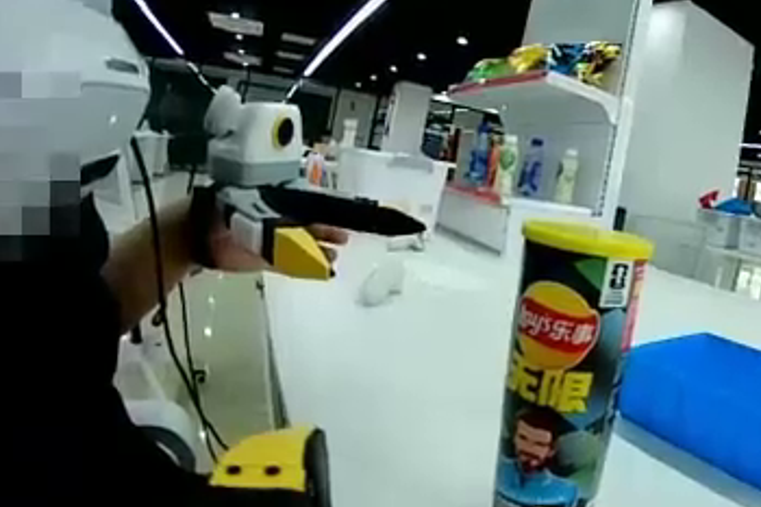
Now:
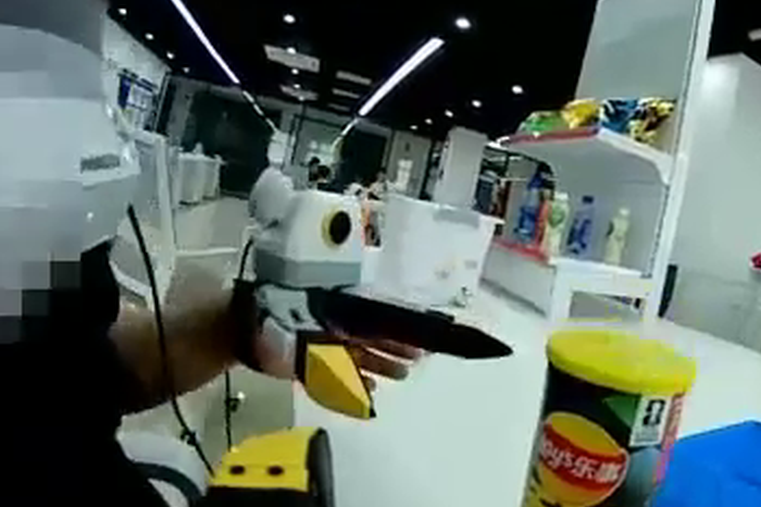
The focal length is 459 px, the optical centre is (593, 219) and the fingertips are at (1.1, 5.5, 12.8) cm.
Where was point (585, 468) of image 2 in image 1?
[562, 331]
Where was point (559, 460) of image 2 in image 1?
[539, 326]
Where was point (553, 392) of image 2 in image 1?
[529, 265]
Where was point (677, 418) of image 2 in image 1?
[639, 285]
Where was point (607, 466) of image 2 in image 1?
[581, 327]
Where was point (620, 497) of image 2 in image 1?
[594, 359]
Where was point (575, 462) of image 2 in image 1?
[552, 326]
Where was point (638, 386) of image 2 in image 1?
[603, 250]
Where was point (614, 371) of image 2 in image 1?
[581, 238]
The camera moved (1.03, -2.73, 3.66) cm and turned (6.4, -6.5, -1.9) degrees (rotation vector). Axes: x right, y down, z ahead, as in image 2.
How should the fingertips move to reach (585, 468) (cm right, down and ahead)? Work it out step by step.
Same point in image 1: (562, 331)
Lens distortion: too large to triangulate
Depth ~ 17.2 cm
Right of the camera ~ -0.3 cm
Down from the camera ~ 10.4 cm
Offset = (right, down, depth) - fingertips = (-0.3, 10.4, 17.2) - (1.1, 5.5, 12.8) = (-1.4, 4.9, 4.4) cm
If I closed now, would that point be between the fingertips? no
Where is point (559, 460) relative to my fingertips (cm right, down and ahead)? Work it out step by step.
Same point in image 1: (539, 326)
Lens distortion: too large to triangulate
Depth ~ 17.7 cm
Right of the camera ~ -1.4 cm
Down from the camera ~ 10.3 cm
Offset = (right, down, depth) - fingertips = (-1.4, 10.3, 17.7) - (1.1, 5.5, 12.8) = (-2.5, 4.8, 4.9) cm
If I closed now, would that point be between the fingertips? no
